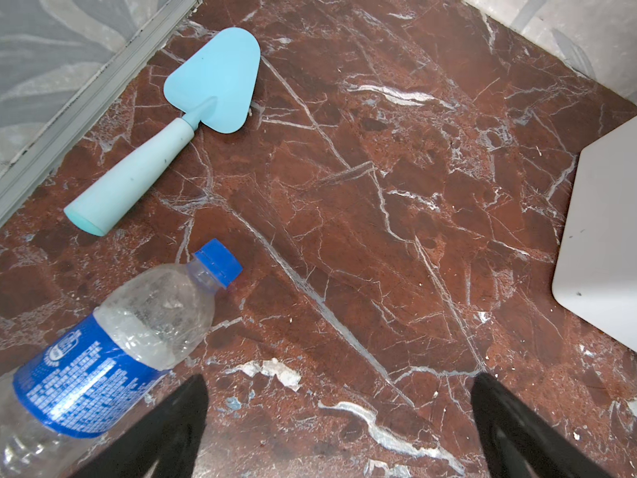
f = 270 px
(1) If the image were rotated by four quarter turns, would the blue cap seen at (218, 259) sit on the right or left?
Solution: left
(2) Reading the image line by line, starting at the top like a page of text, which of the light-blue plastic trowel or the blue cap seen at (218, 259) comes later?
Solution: the blue cap
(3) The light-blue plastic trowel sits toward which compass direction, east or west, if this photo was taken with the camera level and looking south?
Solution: east
